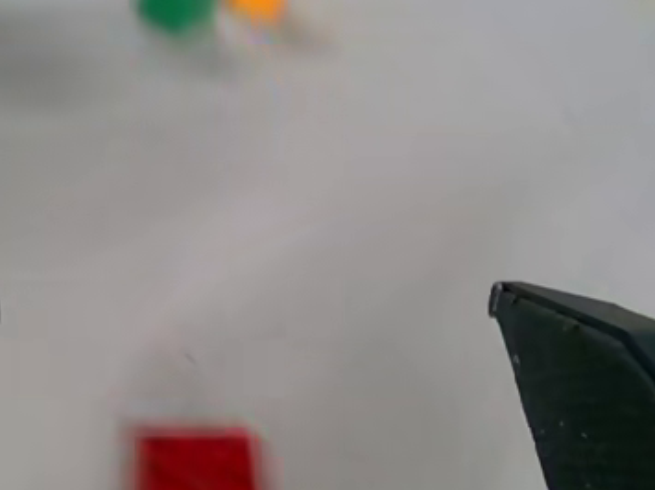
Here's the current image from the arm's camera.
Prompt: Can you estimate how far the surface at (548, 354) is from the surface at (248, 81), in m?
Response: Somewhere around 0.290m.

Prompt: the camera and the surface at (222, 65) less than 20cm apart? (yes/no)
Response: no

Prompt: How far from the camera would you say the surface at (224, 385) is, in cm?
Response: The surface at (224, 385) sits about 21.9cm away.

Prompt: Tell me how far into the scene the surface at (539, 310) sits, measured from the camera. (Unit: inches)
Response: It's 3.8in away.

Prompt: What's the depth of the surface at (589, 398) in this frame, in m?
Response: It's about 0.085m away.

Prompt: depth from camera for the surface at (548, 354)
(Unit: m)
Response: It's 0.095m away.

